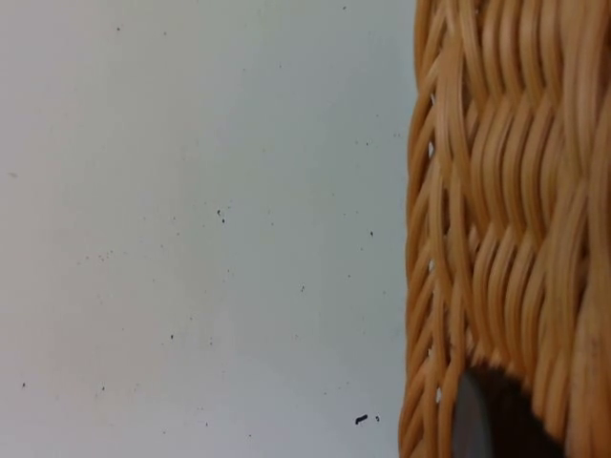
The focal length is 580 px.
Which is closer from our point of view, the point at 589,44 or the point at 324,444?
the point at 589,44

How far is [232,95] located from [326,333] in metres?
0.133

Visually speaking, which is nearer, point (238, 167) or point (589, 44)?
point (589, 44)

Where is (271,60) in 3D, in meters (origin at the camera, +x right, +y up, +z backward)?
(-0.018, 0.086, -0.282)

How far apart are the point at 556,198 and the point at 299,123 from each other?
0.211 meters

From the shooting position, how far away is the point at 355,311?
1.064ft

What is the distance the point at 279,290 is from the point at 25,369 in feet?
0.388

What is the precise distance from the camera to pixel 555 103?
0.092 m

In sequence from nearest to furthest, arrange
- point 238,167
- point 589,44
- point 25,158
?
point 589,44, point 25,158, point 238,167

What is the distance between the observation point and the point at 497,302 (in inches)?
4.11

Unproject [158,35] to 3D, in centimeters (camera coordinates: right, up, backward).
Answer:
(-6.5, 8.8, -25.3)

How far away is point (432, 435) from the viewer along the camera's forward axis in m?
0.124

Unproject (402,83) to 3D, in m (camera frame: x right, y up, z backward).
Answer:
(0.052, 0.086, -0.325)

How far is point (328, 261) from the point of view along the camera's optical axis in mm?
312

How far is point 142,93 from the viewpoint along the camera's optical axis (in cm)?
25.2

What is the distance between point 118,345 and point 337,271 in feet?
0.387

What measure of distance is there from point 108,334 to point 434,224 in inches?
7.18

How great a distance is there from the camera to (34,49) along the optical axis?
0.231 metres

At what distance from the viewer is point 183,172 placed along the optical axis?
265 millimetres

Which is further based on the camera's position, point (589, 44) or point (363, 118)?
point (363, 118)

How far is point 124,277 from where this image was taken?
0.256 m

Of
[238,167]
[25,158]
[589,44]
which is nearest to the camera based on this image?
[589,44]
